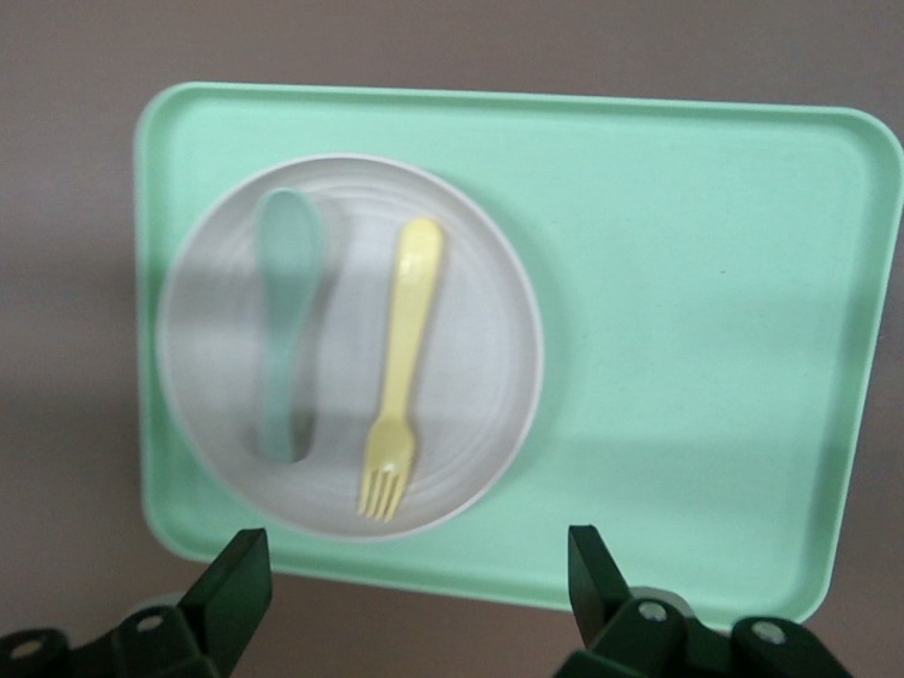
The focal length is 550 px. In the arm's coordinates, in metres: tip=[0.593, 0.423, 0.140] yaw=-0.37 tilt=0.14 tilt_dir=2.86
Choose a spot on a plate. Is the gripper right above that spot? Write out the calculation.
Plate: pixel (478, 377)
Where the gripper would land: (468, 420)
Offset right in the image ≈ 0.005 m
Offset up in the image ≈ 0.025 m
Image right, in the arm's axes = (cos(yaw), sin(yaw)) = (cos(-0.37), sin(-0.37)) = (0.932, -0.362)
Image up, in the arm's axes = (-sin(yaw), cos(yaw)) = (0.362, 0.932)
Move = offset right * image right + offset up * image up = 0.005 * (0.932, -0.362) + 0.025 * (0.362, 0.932) = (0.014, 0.021) m
Target = tip + move = (0.593, 0.423) + (0.014, 0.021) = (0.607, 0.444) m
Length of the move = sqrt(0.014^2 + 0.021^2) = 0.025 m
Lined up (within 0.02 m)? 0.025 >= 0.02, so no
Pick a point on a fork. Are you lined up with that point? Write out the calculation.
Fork: pixel (418, 250)
Where the gripper would land: (468, 420)
Offset right in the image ≈ -0.023 m
Offset up in the image ≈ 0.091 m
Image right, in the arm's axes = (cos(yaw), sin(yaw)) = (cos(-0.37), sin(-0.37)) = (0.932, -0.362)
Image up, in the arm's axes = (-sin(yaw), cos(yaw)) = (0.362, 0.932)
Move = offset right * image right + offset up * image up = -0.023 * (0.932, -0.362) + 0.091 * (0.362, 0.932) = (0.012, 0.093) m
Target = tip + move = (0.593, 0.423) + (0.012, 0.093) = (0.605, 0.516) m
Length of the move = sqrt(0.012^2 + 0.093^2) = 0.094 m
Lined up (within 0.02 m)? 0.094 >= 0.02, so no
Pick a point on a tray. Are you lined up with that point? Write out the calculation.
Tray: pixel (704, 246)
Where the gripper would land: (468, 420)
Offset right in the image ≈ 0.117 m
Offset up in the image ≈ 0.091 m
Image right, in the arm's axes = (cos(yaw), sin(yaw)) = (cos(-0.37), sin(-0.37)) = (0.932, -0.362)
Image up, in the arm's axes = (-sin(yaw), cos(yaw)) = (0.362, 0.932)
Move = offset right * image right + offset up * image up = 0.117 * (0.932, -0.362) + 0.091 * (0.362, 0.932) = (0.142, 0.042) m
Target = tip + move = (0.593, 0.423) + (0.142, 0.042) = (0.735, 0.465) m
Length of the move = sqrt(0.142^2 + 0.042^2) = 0.148 m
Lined up (within 0.02 m)? 0.148 >= 0.02, so no
